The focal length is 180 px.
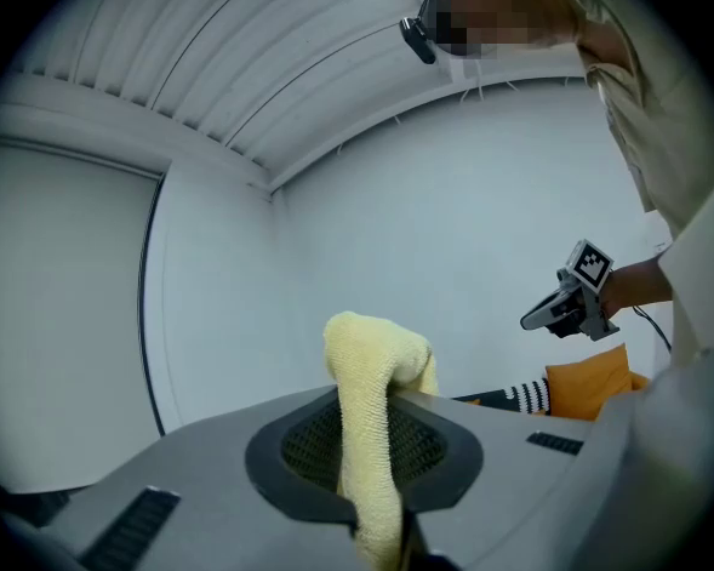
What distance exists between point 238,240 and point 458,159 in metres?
1.73

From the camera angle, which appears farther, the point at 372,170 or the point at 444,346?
the point at 372,170

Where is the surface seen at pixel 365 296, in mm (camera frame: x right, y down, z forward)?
(59, 76, 1268)

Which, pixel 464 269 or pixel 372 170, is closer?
pixel 464 269

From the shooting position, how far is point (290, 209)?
1726mm

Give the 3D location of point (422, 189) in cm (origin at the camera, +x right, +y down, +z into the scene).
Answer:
(44.4, -65.5, 113.0)

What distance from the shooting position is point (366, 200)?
132.5 centimetres

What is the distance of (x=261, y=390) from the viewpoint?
108.5cm

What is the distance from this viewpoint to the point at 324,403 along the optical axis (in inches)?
3.10

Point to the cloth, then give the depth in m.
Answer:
(369, 381), 0.088 m

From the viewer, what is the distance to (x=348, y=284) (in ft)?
4.39

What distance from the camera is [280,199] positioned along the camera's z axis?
172.0cm

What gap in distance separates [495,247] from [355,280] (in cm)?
92.7

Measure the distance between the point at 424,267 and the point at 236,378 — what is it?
55.34 inches

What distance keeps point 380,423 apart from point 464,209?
4.121 ft

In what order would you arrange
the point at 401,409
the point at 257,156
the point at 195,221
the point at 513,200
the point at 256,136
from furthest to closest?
the point at 257,156
the point at 256,136
the point at 195,221
the point at 513,200
the point at 401,409

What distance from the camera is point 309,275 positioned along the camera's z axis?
1.52 meters

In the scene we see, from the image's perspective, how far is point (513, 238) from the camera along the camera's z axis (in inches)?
33.89
